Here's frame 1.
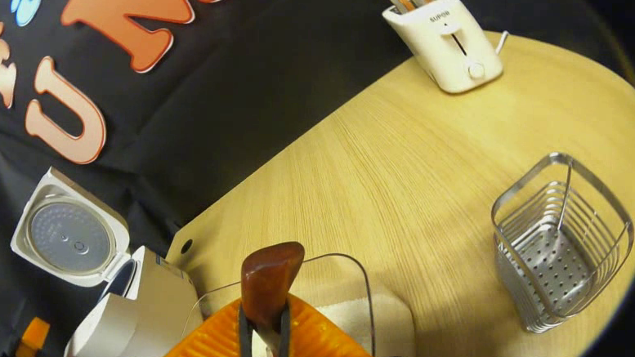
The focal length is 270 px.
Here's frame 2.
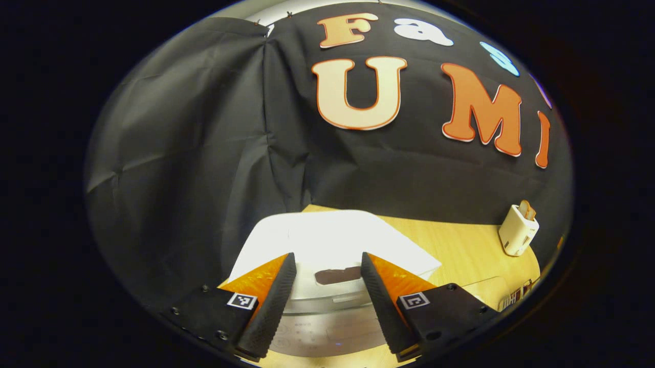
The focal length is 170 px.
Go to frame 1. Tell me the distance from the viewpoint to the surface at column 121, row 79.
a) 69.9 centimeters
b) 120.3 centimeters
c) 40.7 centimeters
c
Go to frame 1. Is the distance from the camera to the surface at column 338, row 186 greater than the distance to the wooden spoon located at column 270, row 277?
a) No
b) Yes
b
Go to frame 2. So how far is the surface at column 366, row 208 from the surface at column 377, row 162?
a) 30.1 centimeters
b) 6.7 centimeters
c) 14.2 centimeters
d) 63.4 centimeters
c
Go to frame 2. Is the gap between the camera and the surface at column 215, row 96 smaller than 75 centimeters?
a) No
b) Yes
b
